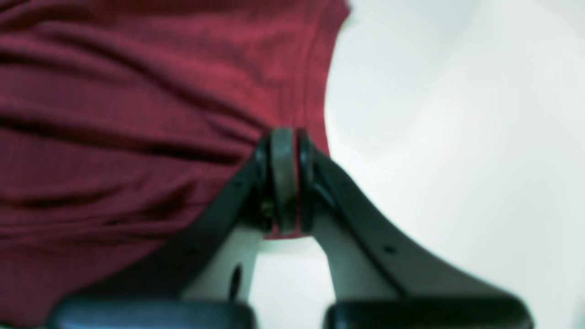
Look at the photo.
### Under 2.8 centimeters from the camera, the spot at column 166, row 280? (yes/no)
No.

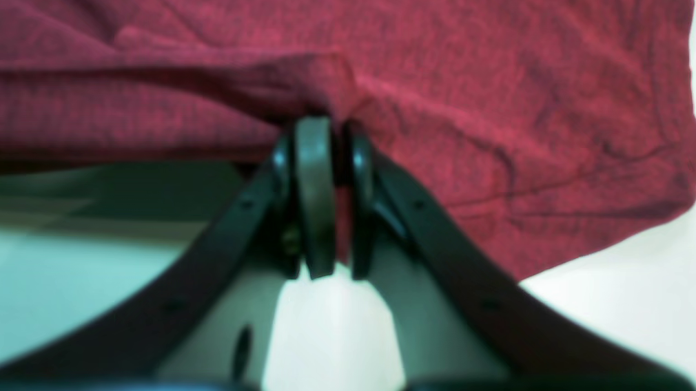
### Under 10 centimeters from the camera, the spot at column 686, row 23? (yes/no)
No.

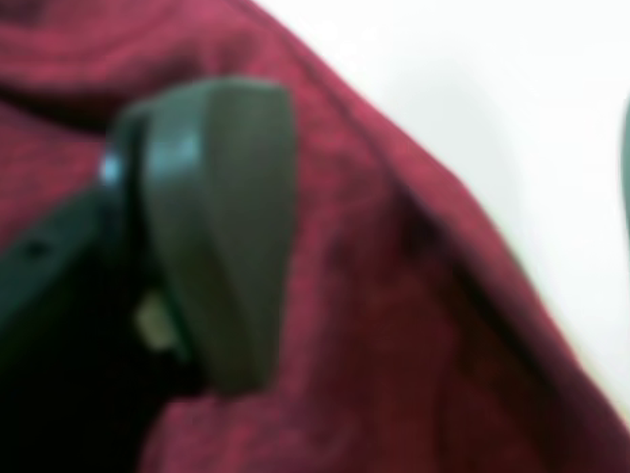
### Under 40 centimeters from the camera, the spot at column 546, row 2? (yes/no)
Yes.

